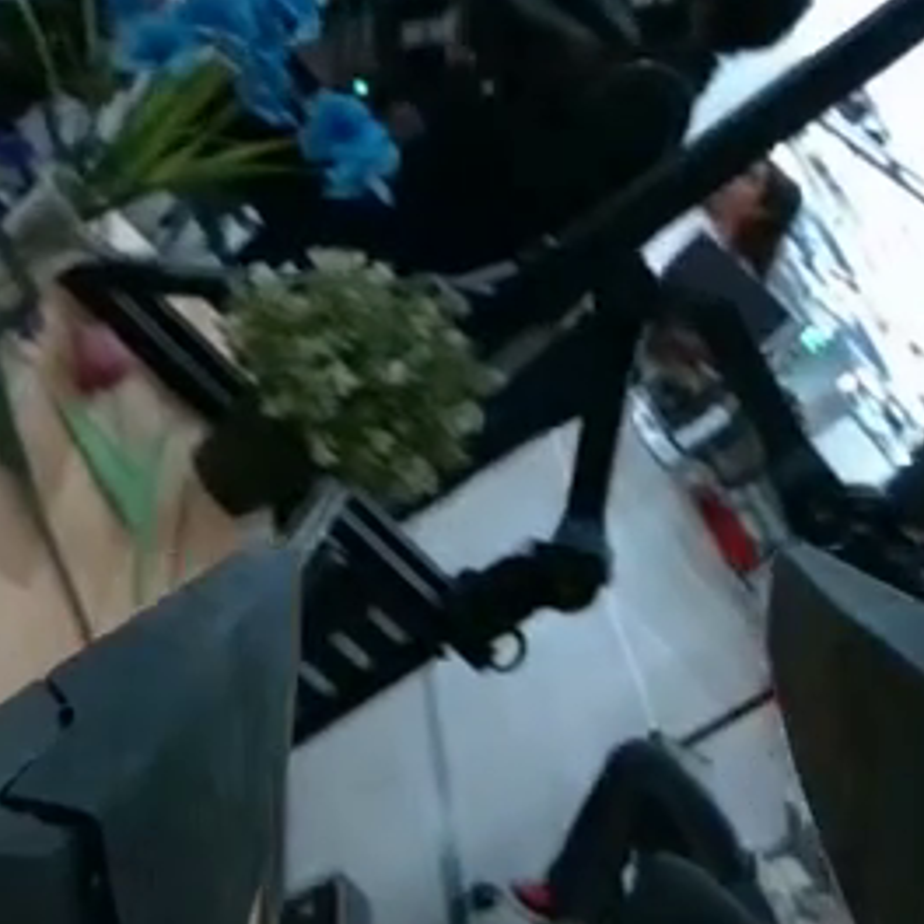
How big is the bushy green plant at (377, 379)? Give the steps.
Physical span ≈ 18.3 cm
Endpoints: (230, 328), (481, 415)
Span in the image = √((481 - 230)² + (415 - 328)²) = 266 px
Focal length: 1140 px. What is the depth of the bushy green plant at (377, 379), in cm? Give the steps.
Depth = focal length · physical span / span in the image = 1140 · 18.3 / 266 = 78.4 cm
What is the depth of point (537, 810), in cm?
327.0
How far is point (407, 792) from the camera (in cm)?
279.4
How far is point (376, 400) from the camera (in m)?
0.753
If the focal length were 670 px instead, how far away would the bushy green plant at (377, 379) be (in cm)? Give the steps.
Depth = focal length · physical span / span in the image = 670 · 18.3 / 266 = 46.1 cm
